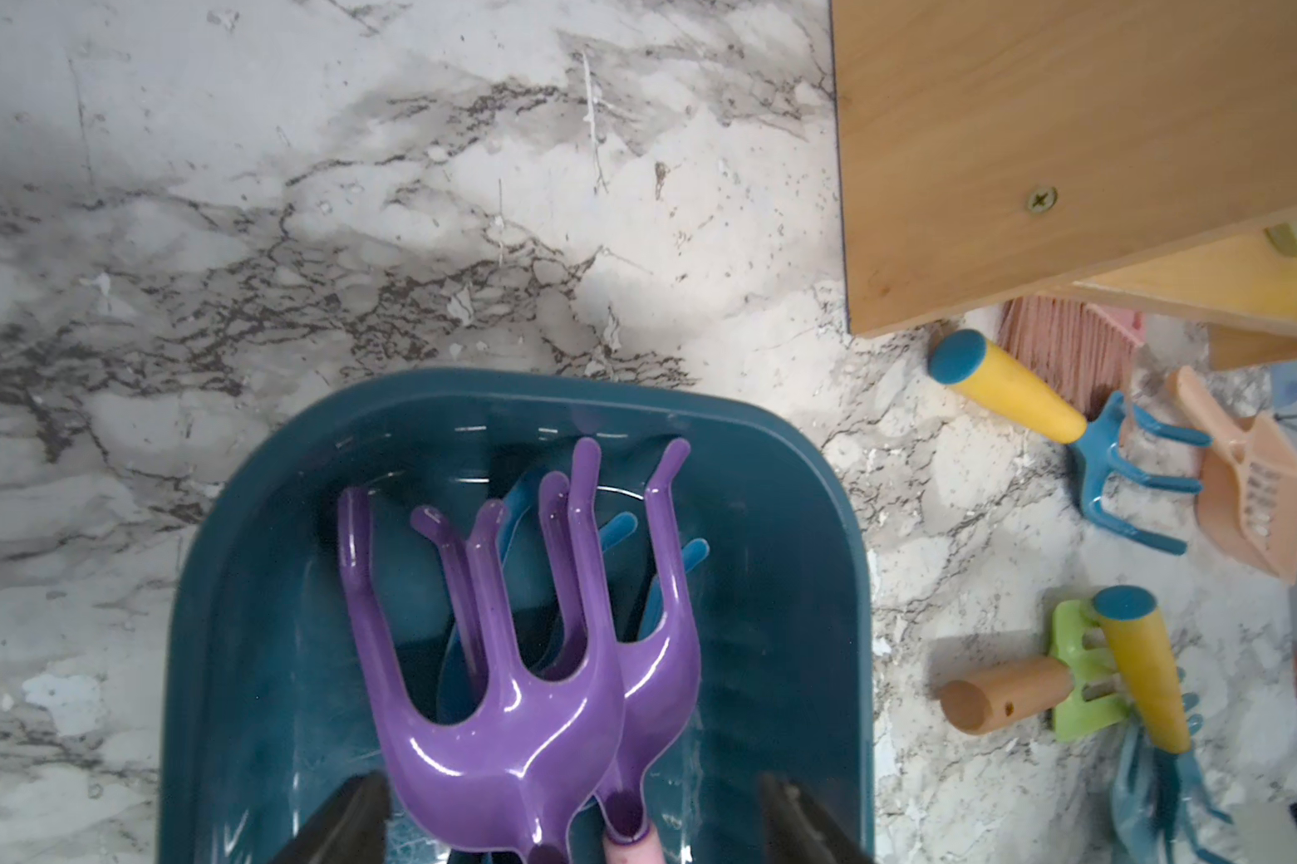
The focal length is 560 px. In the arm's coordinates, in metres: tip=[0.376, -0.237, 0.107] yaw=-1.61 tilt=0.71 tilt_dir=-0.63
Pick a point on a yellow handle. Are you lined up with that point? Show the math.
Yellow handle: at (1122, 607)
Going straight down, the gripper lands at: (481, 719)
Error right in the image ≈ 0.351 m
Error up in the image ≈ 0.008 m
Image right, in the arm's axes = (cos(yaw), sin(yaw)) = (cos(-1.61), sin(-1.61)) = (-0.039, -0.999)
Image up, in the arm's axes = (-sin(yaw), cos(yaw)) = (0.999, -0.039)
Move = error right × image right + error up × image up = 0.351 × (-0.039, -0.999) + 0.008 × (0.999, -0.039) = (-0.006, -0.351) m
Goal = tip + move = (0.376, -0.237) + (-0.006, -0.351) = (0.370, -0.588) m
Length of the move = √((-0.006)² + (-0.351)²) = 0.351 m
Lined up (within 0.02 m)? 0.351 ≥ 0.02, so no
